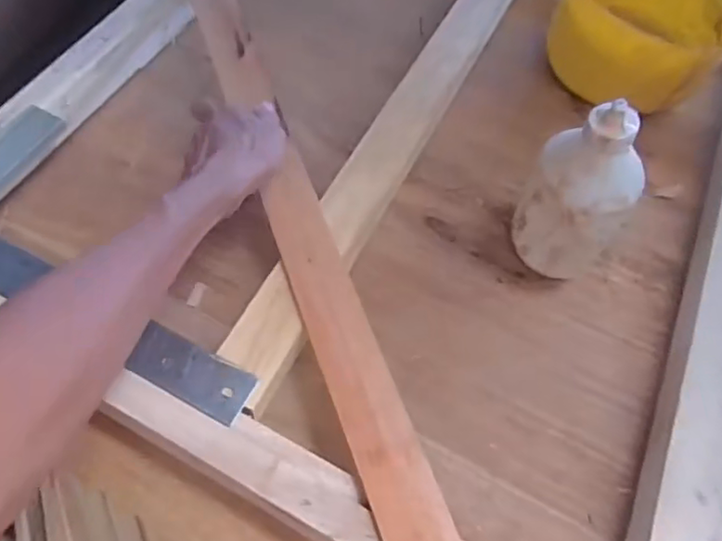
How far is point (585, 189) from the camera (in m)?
0.427
